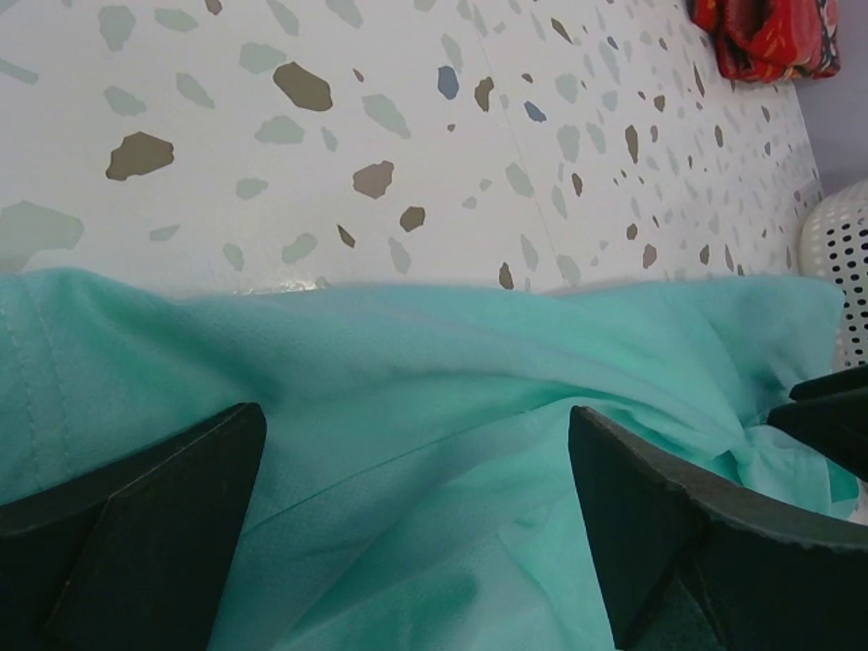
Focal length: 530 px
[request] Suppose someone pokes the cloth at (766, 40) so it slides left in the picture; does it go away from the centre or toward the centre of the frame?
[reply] Toward the centre
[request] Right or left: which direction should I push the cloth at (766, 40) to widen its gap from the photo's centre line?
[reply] Right
